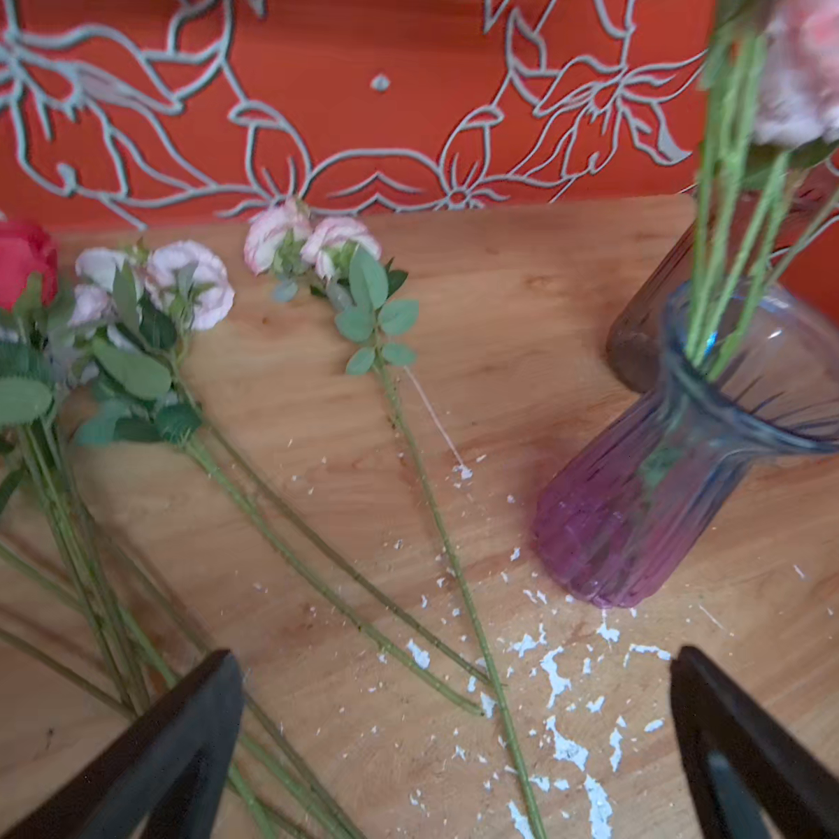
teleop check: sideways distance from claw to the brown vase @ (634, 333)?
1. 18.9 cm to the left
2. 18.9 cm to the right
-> 2.
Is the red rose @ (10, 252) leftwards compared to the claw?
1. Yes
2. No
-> 1.
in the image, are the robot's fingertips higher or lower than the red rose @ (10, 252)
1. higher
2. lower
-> 2.
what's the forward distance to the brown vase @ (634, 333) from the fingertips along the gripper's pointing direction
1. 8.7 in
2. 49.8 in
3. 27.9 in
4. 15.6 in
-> 4.
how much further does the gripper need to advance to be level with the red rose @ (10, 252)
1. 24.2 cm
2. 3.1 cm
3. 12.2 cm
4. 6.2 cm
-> 1.
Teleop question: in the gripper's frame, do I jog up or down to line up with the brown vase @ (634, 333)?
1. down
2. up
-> 1.
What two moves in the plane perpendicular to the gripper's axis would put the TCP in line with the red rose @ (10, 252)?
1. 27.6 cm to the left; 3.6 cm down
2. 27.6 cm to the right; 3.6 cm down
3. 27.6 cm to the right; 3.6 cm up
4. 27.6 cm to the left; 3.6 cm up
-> 4.
